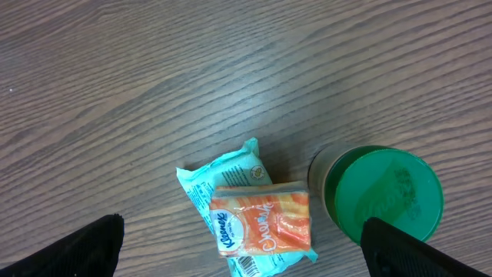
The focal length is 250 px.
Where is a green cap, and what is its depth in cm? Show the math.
Location: (388, 188)
Edge pixels: (335, 197), (442, 192)
Size in pixels = √((442 - 335)² + (197 - 192)²) = 107 px
Real size ≈ 6.5 cm
Distance from the camera = focal length × real size / size in pixels = 250 × 6.5 / 107 = 15.2 cm
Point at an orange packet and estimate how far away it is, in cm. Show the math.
Location: (258, 214)
Edge pixels: (212, 223), (308, 216)
Size in pixels = √((308 - 212)² + (223 - 216)²) = 96 px
Real size ≈ 7.3 cm
Distance from the camera = focal length × real size / size in pixels = 250 × 7.3 / 96 = 19.0 cm
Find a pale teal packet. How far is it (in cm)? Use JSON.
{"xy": [236, 169], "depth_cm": 20.8}
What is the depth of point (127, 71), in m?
0.245
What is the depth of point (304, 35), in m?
0.233
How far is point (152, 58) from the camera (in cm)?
24.3
